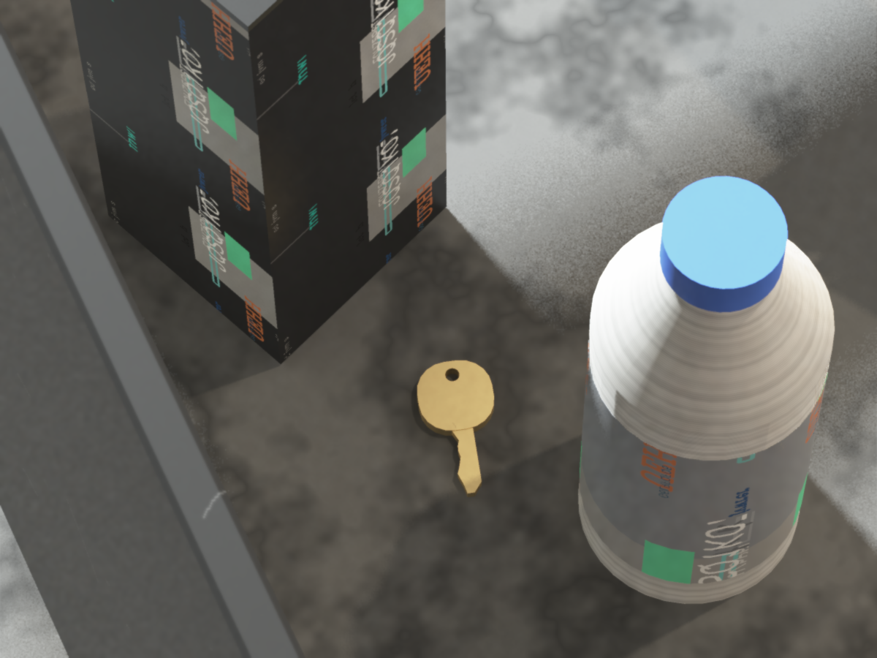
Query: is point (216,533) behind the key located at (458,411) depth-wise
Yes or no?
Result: no
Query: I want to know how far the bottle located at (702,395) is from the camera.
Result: 965 mm
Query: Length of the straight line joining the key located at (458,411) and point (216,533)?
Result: 533 mm
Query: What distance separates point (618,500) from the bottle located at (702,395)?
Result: 75 mm
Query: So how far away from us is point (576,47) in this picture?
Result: 1150 mm
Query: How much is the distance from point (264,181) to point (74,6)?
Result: 68 mm
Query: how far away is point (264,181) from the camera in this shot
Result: 1007 mm
